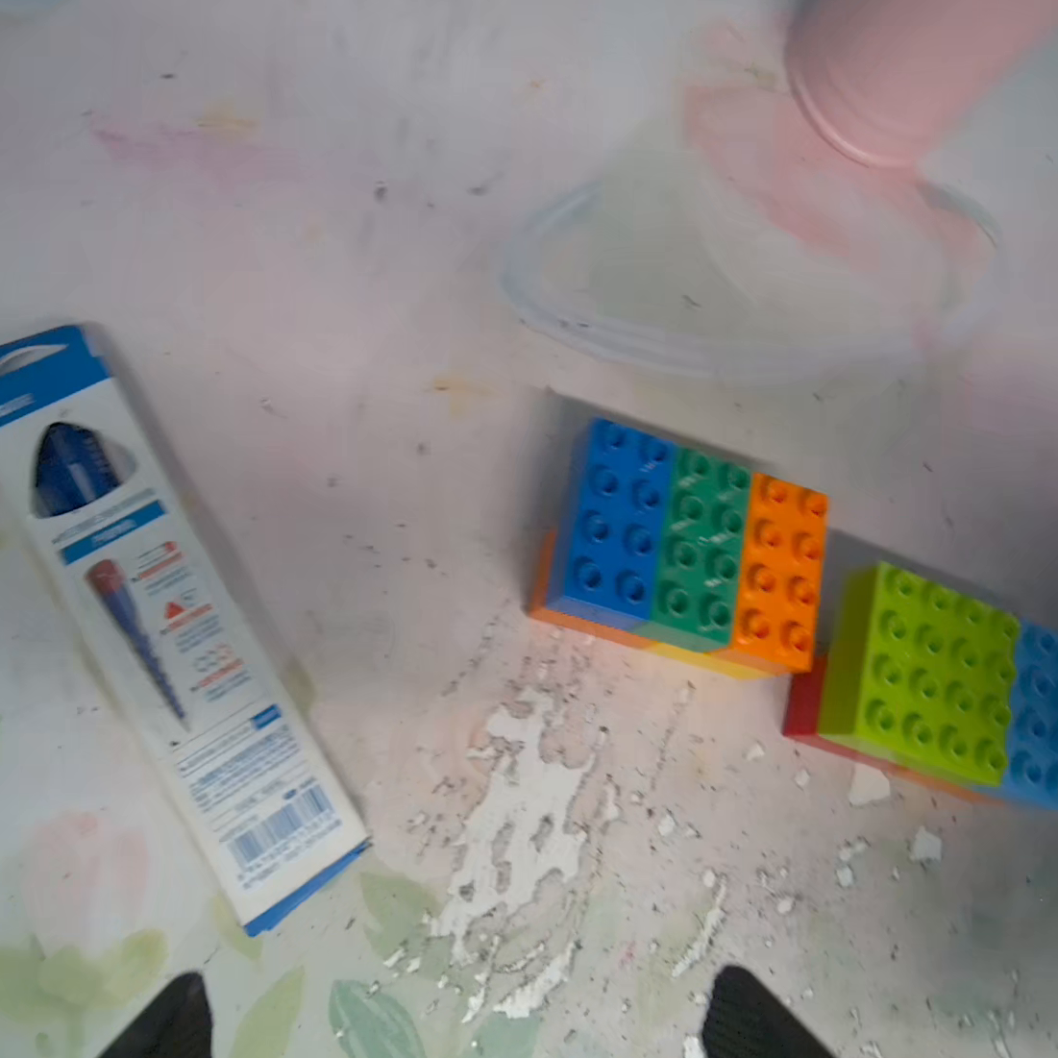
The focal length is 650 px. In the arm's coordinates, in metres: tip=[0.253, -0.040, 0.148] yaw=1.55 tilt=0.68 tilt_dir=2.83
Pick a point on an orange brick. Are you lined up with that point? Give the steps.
Orange brick: at (784, 541)
Going straight down, the gripper lands at: (371, 834)
Gap right in the picture ≈ 0.149 m
Gap up in the picture ≈ 0.099 m
Picture right, in the arm's axes = (cos(yaw), sin(yaw)) = (cos(1.55), sin(1.55)) = (0.021, 1.000)
Picture up, in the arm's axes = (-sin(yaw), cos(yaw)) = (-1.000, 0.021)
Move = gap right × picture right + gap up × picture up = 0.149 × (0.021, 1.000) + 0.099 × (-1.000, 0.021) = (-0.096, 0.151) m
Goal = tip + move = (0.253, -0.040) + (-0.096, 0.151) = (0.157, 0.111) m
Distance to move = √((-0.096)² + 0.151²) = 0.179 m
Lined up (within 0.02 m)? 0.179 ≥ 0.02, so no
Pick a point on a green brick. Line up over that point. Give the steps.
Green brick: at (919, 661)
Going straight down, the gripper lands at: (371, 834)
Gap right in the picture ≈ 0.201 m
Gap up in the picture ≈ 0.057 m
Picture right, in the arm's axes = (cos(yaw), sin(yaw)) = (cos(1.55), sin(1.55)) = (0.021, 1.000)
Picture up, in the arm's axes = (-sin(yaw), cos(yaw)) = (-1.000, 0.021)
Move = gap right × picture right + gap up × picture up = 0.201 × (0.021, 1.000) + 0.057 × (-1.000, 0.021) = (-0.053, 0.202) m
Goal = tip + move = (0.253, -0.040) + (-0.053, 0.202) = (0.200, 0.162) m
Distance to move = √((-0.053)² + 0.202²) = 0.209 m
Lined up before the move (within 0.02 m)? 0.209 ≥ 0.02, so no
